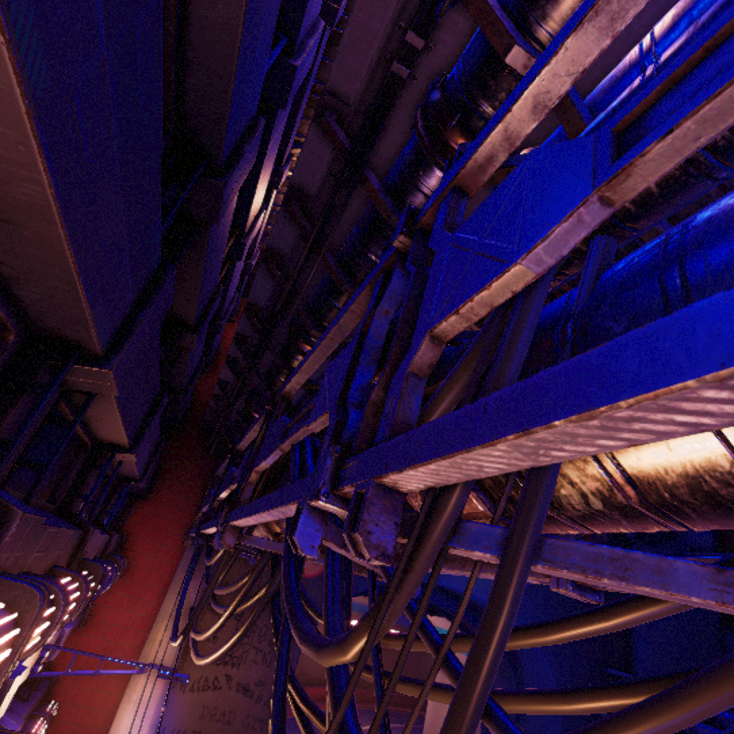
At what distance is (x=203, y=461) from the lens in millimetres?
19041

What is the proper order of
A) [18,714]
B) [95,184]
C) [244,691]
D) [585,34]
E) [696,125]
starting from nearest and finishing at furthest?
[696,125]
[585,34]
[95,184]
[18,714]
[244,691]

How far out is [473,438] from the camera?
1.41 m

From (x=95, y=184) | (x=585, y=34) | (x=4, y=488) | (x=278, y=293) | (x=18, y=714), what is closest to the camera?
(x=585, y=34)

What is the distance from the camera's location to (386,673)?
400cm

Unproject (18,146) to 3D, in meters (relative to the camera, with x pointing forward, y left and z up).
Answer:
(2.19, 1.72, 1.08)

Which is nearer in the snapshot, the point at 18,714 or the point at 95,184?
the point at 95,184

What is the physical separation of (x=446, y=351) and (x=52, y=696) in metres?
19.6

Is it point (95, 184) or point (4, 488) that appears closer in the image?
point (95, 184)

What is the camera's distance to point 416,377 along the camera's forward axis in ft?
7.75

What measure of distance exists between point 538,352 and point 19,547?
5033mm

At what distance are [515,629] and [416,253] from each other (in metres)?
2.67

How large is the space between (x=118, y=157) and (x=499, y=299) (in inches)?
109

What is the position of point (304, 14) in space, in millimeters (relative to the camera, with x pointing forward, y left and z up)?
(6859, 957, 5380)

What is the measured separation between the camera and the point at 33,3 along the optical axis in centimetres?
179

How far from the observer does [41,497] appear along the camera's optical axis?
716cm

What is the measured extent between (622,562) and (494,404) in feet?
2.90

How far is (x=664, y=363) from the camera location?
89 cm

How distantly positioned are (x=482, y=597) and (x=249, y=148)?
20.8 m

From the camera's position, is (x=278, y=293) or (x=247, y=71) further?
(x=278, y=293)

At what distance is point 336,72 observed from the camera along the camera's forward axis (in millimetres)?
4832

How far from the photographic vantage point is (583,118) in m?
3.31

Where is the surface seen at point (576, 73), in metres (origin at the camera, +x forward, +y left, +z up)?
(2.34, -1.10, 1.54)
